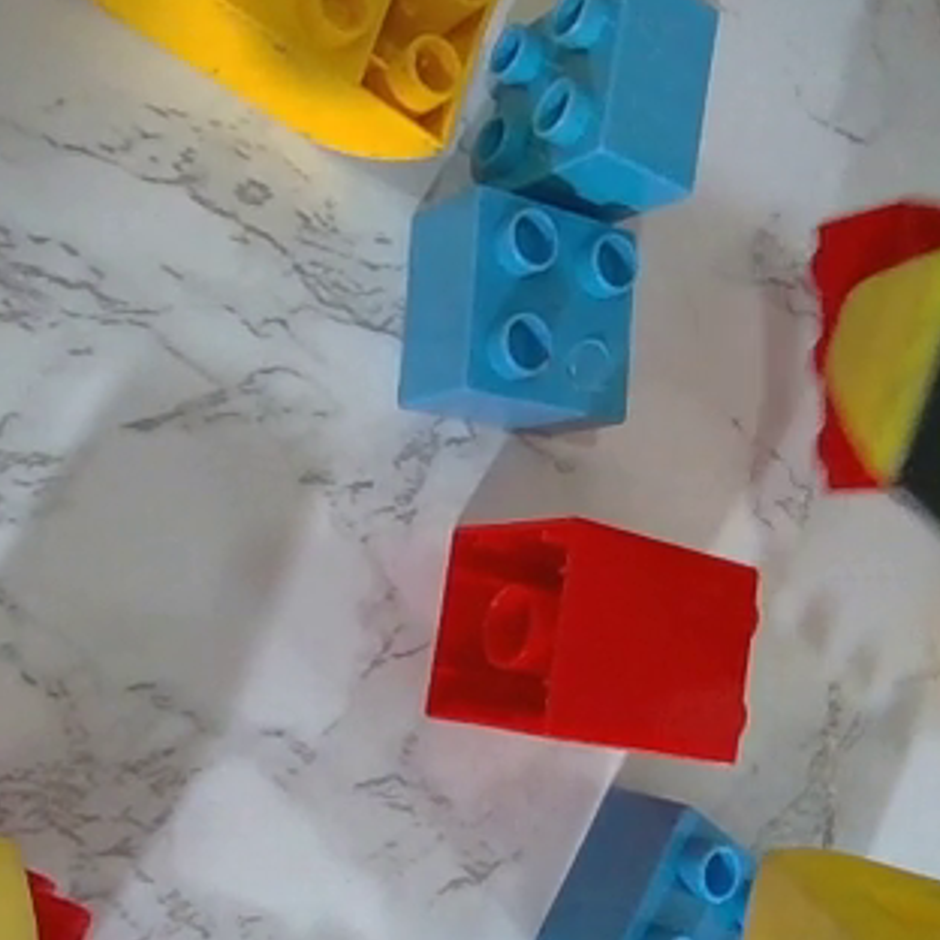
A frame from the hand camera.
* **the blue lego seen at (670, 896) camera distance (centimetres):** 19
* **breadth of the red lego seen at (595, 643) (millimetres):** 31
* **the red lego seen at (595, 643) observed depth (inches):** 7
